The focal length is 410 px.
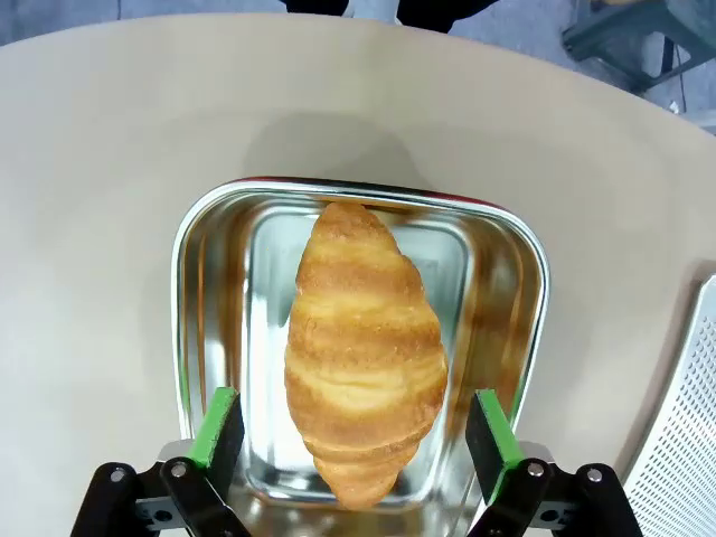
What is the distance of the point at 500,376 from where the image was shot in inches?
5.96

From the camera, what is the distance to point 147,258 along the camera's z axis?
181 millimetres

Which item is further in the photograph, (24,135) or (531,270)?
(24,135)

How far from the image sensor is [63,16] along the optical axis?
0.88 meters

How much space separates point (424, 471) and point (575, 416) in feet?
0.31

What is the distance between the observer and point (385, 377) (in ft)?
0.46

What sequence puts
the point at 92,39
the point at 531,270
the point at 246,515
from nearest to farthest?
the point at 531,270 → the point at 92,39 → the point at 246,515

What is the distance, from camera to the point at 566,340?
7.55 inches

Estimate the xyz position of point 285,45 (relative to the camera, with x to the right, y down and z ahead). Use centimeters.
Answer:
(-3.2, -10.2, 15.7)

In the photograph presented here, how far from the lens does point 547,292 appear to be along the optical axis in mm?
127

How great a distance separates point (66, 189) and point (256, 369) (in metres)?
0.14

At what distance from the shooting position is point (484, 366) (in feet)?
0.55

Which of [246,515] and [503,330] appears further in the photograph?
[246,515]

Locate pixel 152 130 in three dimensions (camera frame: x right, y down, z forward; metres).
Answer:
(-0.097, -0.069, 0.165)

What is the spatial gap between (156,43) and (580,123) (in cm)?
20.7

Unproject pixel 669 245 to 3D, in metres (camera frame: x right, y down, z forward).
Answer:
(0.173, -0.018, 0.179)

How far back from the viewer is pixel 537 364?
0.20m

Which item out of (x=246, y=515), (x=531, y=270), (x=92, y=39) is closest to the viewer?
(x=531, y=270)

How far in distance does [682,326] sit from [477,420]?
179 millimetres

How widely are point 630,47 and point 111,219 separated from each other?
1201 millimetres

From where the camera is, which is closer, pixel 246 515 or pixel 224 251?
pixel 224 251

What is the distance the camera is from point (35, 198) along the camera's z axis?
172 millimetres

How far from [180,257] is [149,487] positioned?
7.3cm
